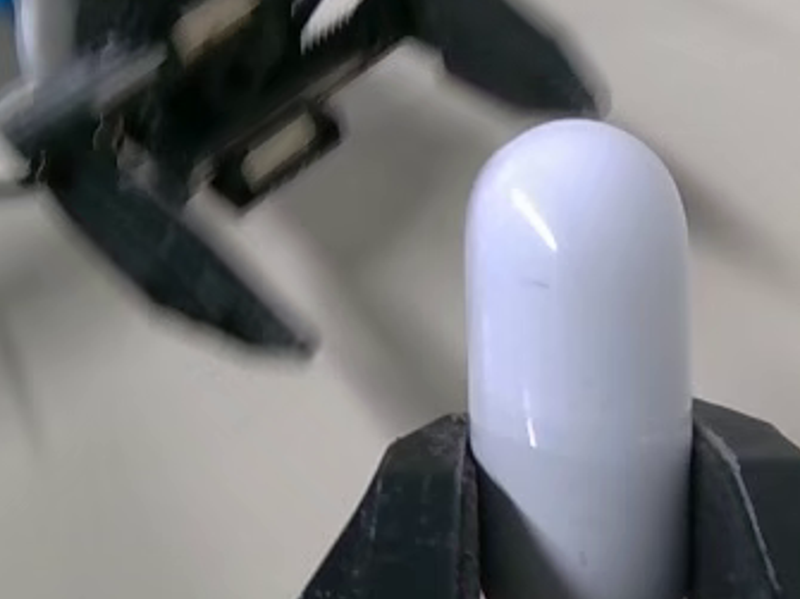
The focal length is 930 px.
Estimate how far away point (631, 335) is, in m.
0.081
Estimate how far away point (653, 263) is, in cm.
8.3
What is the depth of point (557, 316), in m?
0.081
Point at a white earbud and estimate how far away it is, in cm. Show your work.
Pixel: (579, 232)
Endpoints: (472, 396), (692, 390)
Span in the image = √((692 − 472)² + (396 − 390)²) = 220 px
Real span ≈ 2.0 cm
Depth = focal length × real span / span in the image = 930 × 2.0 / 220 = 8.5 cm
